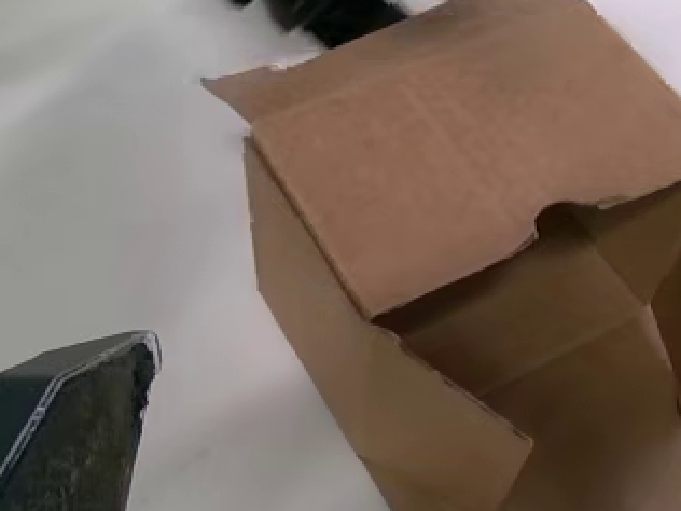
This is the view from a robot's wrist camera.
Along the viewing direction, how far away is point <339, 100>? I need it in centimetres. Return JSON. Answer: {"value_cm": 19.8}
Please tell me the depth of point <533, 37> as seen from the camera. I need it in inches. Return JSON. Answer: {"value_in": 8.1}
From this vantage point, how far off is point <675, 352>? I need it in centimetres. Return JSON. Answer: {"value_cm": 21.0}
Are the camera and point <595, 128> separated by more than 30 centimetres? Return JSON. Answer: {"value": false}
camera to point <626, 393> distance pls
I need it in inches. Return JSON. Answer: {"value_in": 8.2}
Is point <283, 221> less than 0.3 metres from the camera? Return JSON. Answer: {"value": true}
